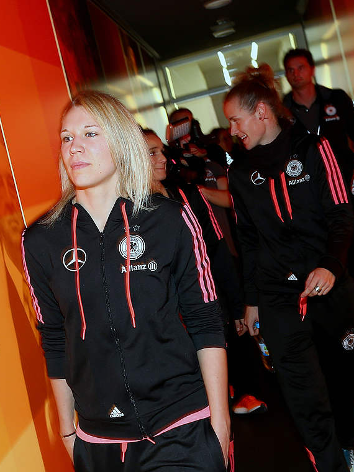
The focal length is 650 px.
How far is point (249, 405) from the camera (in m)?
4.195
